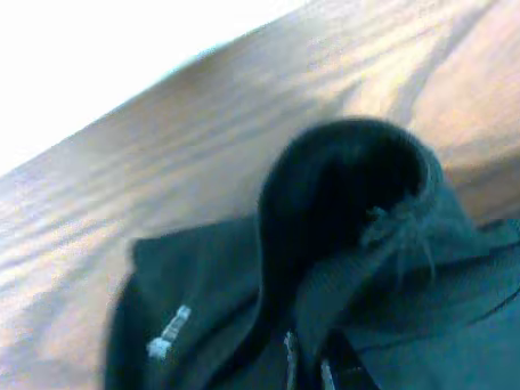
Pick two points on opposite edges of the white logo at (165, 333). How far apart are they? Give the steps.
Actual size ≈ 2.5 cm
Opposite edges: (152, 356), (183, 306)
Size in pixels = √((183 - 152)² + (356 - 306)²) = 59 px
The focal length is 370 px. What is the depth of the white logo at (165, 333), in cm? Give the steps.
Depth = focal length · actual size / size in pixels = 370 · 2.5 / 59 = 15.7 cm
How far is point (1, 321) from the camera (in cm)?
17.4
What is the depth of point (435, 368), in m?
0.15
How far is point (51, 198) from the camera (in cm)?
19.0
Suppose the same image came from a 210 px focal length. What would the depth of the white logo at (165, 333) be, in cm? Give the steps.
Depth = focal length · actual size / size in pixels = 210 · 2.5 / 59 = 8.9 cm
